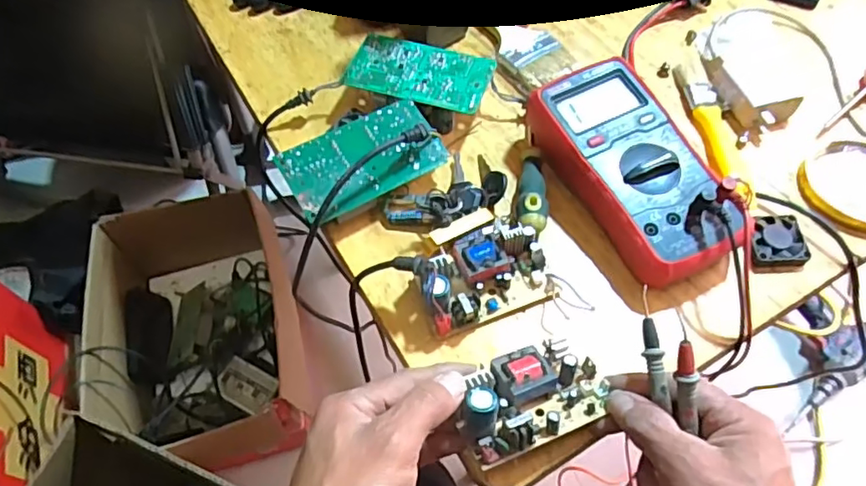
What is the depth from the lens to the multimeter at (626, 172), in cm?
44.4
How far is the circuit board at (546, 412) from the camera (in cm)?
35.5
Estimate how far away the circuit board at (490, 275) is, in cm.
42.3
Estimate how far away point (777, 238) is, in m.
0.438
